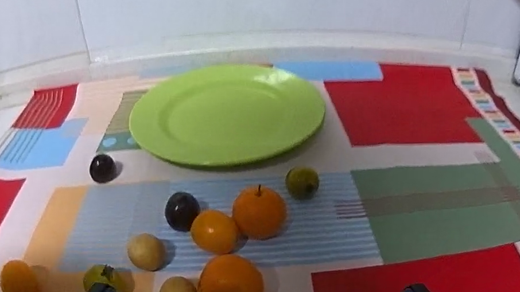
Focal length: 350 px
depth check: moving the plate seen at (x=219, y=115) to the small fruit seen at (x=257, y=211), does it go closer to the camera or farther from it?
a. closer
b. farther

a

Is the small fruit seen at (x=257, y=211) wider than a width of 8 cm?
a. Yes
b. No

b

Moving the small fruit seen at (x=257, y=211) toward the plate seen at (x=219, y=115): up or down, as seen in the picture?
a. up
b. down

a

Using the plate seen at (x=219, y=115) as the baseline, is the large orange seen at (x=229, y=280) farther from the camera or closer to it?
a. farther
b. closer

b

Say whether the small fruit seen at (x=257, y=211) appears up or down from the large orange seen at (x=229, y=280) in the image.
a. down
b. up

b

